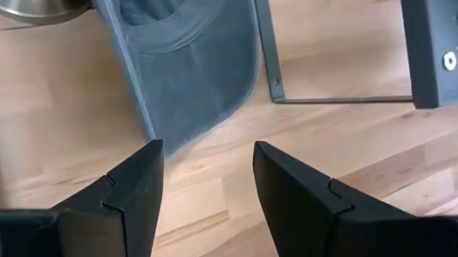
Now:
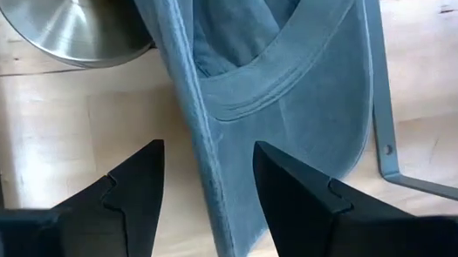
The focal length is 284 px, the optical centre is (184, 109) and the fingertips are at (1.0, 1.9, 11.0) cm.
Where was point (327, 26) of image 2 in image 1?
out of view
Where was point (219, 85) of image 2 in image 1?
[142, 32]
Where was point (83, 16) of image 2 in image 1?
out of view
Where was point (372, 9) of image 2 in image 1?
out of view
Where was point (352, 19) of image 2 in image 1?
out of view
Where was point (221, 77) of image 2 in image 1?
[144, 26]
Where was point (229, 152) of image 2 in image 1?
[152, 81]
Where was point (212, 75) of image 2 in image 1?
[136, 24]
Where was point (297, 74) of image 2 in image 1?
[203, 24]
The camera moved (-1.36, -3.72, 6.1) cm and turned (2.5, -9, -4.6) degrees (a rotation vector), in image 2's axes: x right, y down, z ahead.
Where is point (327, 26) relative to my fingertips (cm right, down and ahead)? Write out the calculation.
Same point in image 1: out of view, so can't triangulate
Depth ≈ 17.9 cm
Right of the camera = (x − centre x) × depth / focal length = (327 − 184) × 17.9 / 284 = 9.0 cm
Down from the camera = (y − centre y) × depth / focal length = (26 − 109) × 17.9 / 284 = -5.2 cm
From the fingertips = (right, down, depth) − fingertips = (9.0, -5.2, 17.9) − (1.0, 1.9, 11.0) = (8.0, -7.1, 6.9) cm
Between the fingers? no
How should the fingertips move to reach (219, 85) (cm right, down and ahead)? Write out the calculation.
Same point in image 1: (142, 32)
Lens distortion: small
With the camera's turn undone = (142, 32) rotated by (-2.5, 9, 4.6) degrees = (193, 45)
Disparity in y = 45 − 85 = -40 px
Pixels from centre = 45 − 109 = -64 px
Depth = (focal length × move down − pixels from centre × move ahead) / disparity = (284 × (-3.72) − (-64) × 6.1) / (-40) = (-1056.48 − (-390.4)) / (-40) = -666.08 / (-40) = 16.7 cm
Right of the camera = (x − centre x) × depth / focal length = (219 − 184) × 16.7 / 284 = 2.1 cm
Down from the camera = (y − centre y) × depth / focal length = (85 − 109) × 16.7 / 284 = -1.4 cm
From the fingertips = (right, down, depth) − fingertips = (2.1, -1.4, 16.7) − (1.0, 1.9, 11.0) = (1.1, -3.3, 5.7) cm
Between the fingers? no
